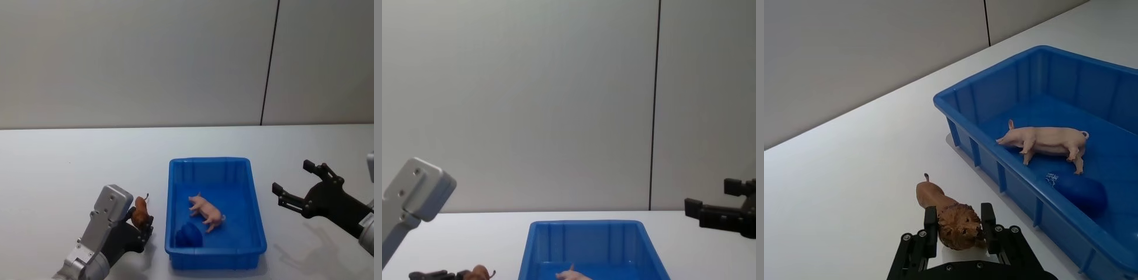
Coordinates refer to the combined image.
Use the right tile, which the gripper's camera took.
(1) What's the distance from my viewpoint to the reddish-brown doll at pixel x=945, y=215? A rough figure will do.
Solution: 17 cm
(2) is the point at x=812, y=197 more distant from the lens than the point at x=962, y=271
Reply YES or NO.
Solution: YES
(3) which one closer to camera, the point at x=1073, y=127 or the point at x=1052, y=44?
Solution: the point at x=1073, y=127
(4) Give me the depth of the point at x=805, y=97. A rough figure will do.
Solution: 40 cm
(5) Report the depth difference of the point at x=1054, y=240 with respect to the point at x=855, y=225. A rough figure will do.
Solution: -6 cm
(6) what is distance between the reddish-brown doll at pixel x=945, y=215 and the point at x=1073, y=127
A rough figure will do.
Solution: 20 cm
